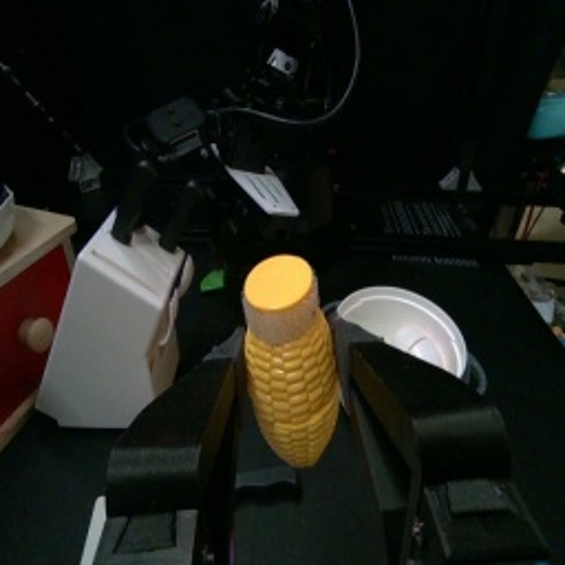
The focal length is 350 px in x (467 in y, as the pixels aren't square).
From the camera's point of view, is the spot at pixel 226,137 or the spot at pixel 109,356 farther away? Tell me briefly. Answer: Looks like the spot at pixel 226,137.
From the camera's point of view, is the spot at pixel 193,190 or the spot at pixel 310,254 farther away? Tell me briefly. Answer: Looks like the spot at pixel 310,254.
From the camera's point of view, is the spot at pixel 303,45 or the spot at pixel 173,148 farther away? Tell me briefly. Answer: Looks like the spot at pixel 303,45.
